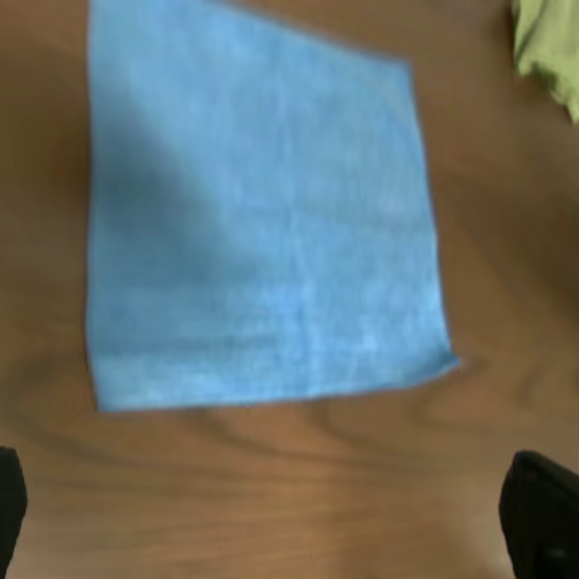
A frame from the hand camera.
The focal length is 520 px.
tool tip to the cloth at pixel (262, 290), distance please
Round it. Don't use digits.
Answer:
Twenty-eight centimetres
